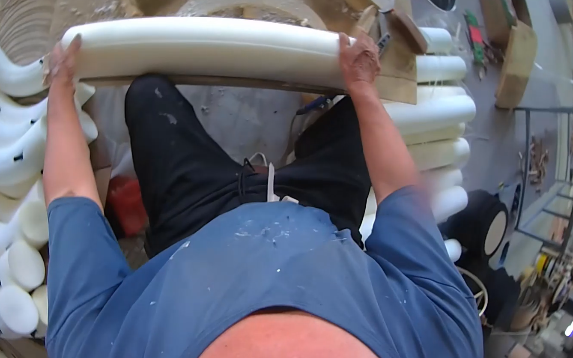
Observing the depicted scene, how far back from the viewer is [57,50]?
0.347m

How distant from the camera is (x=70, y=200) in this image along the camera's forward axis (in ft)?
0.911

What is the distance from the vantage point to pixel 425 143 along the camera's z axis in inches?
44.50

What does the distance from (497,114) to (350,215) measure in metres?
1.808

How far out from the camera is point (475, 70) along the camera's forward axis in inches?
51.25

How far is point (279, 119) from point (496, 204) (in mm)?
1300

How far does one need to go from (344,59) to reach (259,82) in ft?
0.634

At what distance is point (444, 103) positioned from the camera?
1.040 meters

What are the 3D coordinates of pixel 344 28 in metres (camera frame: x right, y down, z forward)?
(0.177, -0.419, 0.651)

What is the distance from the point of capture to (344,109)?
0.619 metres

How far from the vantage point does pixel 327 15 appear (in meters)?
0.638

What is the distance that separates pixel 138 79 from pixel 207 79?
14.9cm

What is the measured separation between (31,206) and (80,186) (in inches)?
19.93

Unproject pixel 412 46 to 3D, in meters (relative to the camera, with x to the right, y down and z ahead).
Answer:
(0.431, -0.419, 0.721)

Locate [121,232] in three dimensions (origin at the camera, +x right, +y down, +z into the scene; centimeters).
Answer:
(-68.9, 24.3, 95.4)

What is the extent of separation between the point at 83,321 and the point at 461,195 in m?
1.518

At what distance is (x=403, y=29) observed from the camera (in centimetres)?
69.3

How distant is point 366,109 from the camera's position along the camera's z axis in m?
0.466
